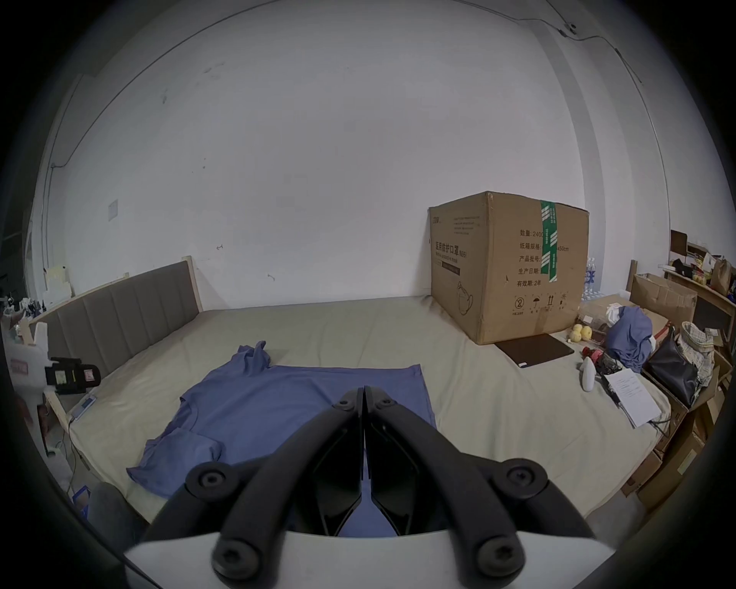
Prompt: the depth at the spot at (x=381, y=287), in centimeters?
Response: 124 centimeters.

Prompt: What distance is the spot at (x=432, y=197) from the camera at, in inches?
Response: 43 inches.

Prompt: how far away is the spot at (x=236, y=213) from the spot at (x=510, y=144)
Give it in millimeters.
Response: 1756 millimeters.

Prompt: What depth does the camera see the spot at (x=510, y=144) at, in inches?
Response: 38 inches.

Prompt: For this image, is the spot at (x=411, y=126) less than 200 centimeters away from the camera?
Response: Yes.

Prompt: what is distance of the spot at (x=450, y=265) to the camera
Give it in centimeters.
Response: 91 centimeters.

